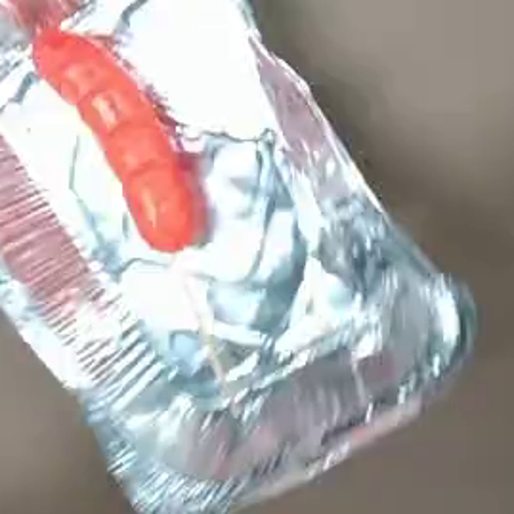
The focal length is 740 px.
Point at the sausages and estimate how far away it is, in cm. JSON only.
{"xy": [117, 136], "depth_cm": 29.9}
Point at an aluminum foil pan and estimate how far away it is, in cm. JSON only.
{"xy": [279, 337], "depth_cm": 32.1}
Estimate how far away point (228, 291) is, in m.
0.318
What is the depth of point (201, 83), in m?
0.290
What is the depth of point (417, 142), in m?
0.303
